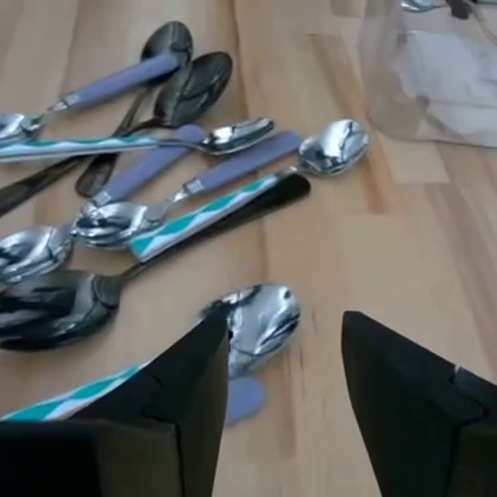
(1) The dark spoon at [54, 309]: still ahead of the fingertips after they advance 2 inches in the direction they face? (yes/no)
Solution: yes
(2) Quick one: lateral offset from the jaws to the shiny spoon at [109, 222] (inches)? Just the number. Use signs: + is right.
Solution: -3.6
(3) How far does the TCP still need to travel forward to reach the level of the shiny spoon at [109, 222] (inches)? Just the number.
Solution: 5.9
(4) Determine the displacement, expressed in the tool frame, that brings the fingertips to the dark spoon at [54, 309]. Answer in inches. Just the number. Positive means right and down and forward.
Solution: (-4.2, 1.9, 3.8)
